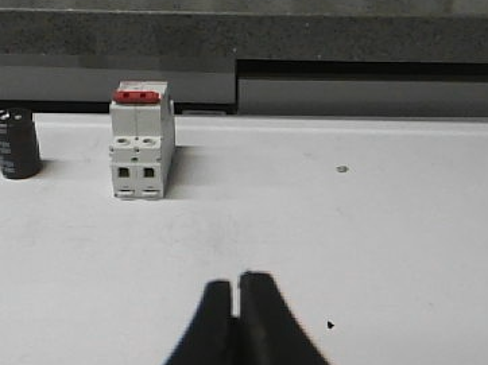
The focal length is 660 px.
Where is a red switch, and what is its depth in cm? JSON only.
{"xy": [140, 140], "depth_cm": 45.6}
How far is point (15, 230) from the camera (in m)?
0.436
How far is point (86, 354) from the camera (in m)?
0.341
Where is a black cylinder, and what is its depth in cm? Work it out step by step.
Position in the image: (14, 143)
Opposite edges: (9, 109), (23, 178)
Size in pixels = √((23 − 9)² + (178 − 109)²) = 70 px
Actual size ≈ 5.1 cm
Depth = focal length × actual size / size in pixels = 660 × 5.1 / 70 = 48.1 cm
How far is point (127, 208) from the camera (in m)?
0.459
